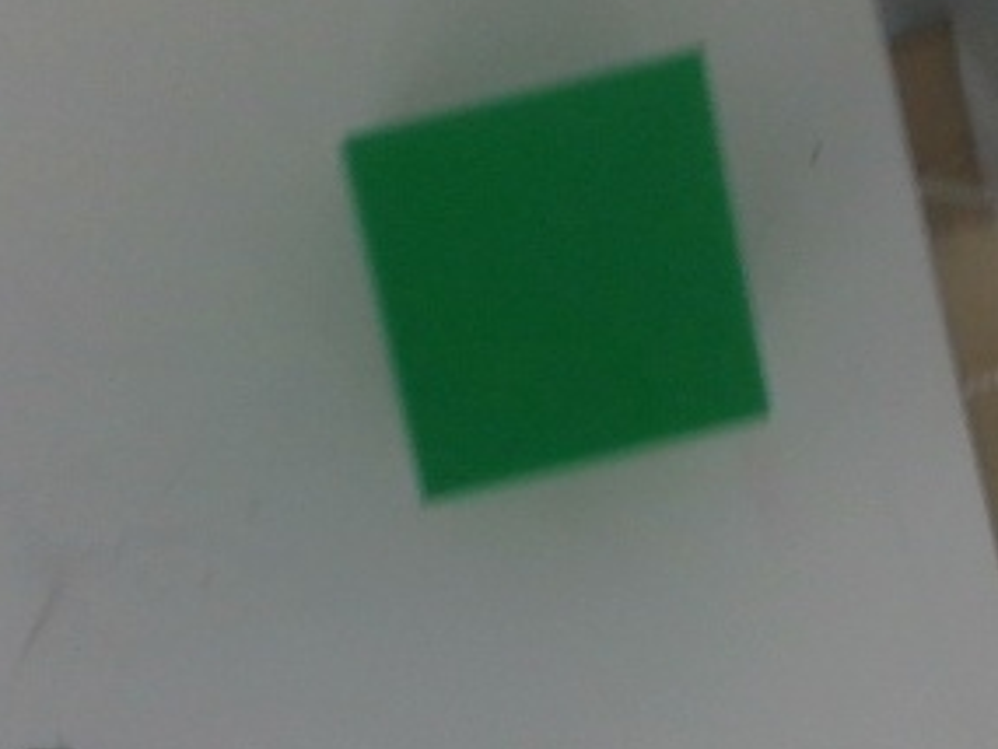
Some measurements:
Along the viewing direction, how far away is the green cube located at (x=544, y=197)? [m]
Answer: Its depth is about 0.204 m.
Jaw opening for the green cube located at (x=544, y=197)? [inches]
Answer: Approximately 1.9 in.
